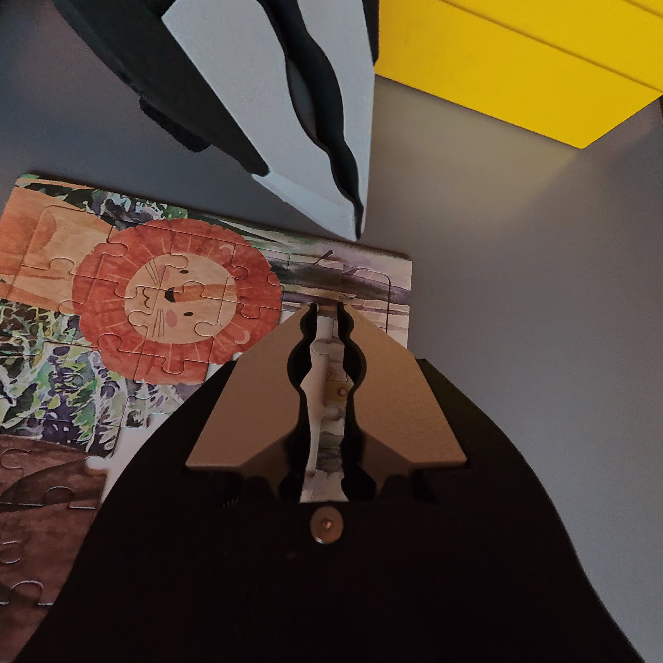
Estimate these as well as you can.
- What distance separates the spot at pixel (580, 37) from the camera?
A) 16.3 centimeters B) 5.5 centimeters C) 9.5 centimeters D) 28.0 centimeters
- A
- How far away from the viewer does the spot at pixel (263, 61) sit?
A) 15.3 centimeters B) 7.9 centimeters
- B
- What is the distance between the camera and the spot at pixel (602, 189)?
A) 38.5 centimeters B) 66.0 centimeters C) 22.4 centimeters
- C
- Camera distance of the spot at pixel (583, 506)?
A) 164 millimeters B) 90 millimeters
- A
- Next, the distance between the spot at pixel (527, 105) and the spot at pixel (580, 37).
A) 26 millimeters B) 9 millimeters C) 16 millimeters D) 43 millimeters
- D
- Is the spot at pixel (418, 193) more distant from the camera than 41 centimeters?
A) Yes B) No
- B
